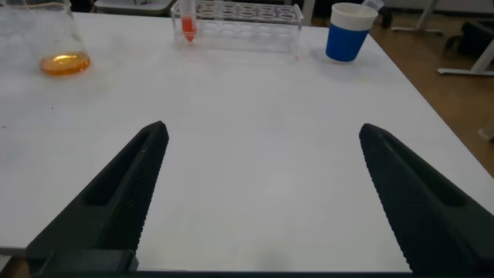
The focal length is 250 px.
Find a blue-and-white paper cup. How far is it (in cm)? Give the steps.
Position in the image: (353, 16)
Endpoints: (329, 29), (366, 35)
Size in pixels = sqrt((366 - 329)**2 + (35 - 29)**2) = 37 px
True size ~ 6.5 cm
Depth = focal length * true size / size in pixels = 250 * 6.5 / 37 = 43.9 cm
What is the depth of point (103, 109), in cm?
35.5
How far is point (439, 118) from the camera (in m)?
0.374
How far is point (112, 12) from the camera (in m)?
1.982
